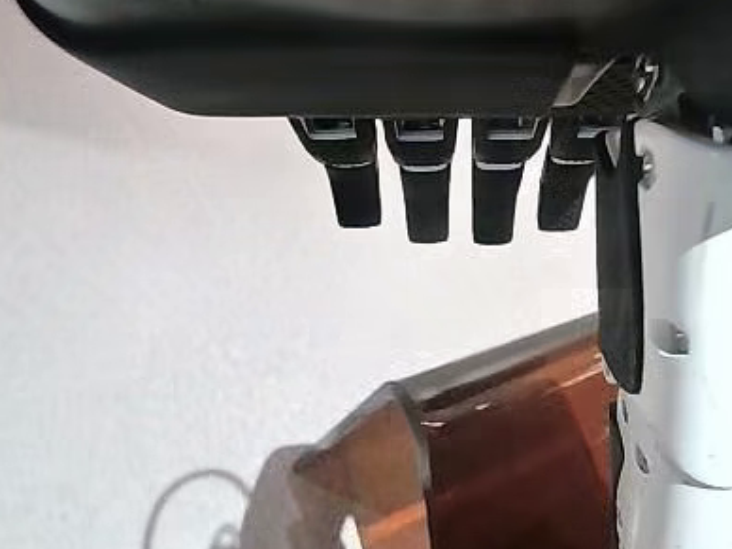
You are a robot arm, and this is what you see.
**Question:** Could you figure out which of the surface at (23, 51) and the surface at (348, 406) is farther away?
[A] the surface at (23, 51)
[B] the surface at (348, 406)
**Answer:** [A] the surface at (23, 51)

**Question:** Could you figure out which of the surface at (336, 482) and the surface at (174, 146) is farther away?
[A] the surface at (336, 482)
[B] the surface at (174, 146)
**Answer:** [B] the surface at (174, 146)

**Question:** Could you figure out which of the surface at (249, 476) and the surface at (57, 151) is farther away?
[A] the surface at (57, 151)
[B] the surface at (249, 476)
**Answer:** [A] the surface at (57, 151)

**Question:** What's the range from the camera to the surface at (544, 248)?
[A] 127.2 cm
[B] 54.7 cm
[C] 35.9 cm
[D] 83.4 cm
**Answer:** [D] 83.4 cm

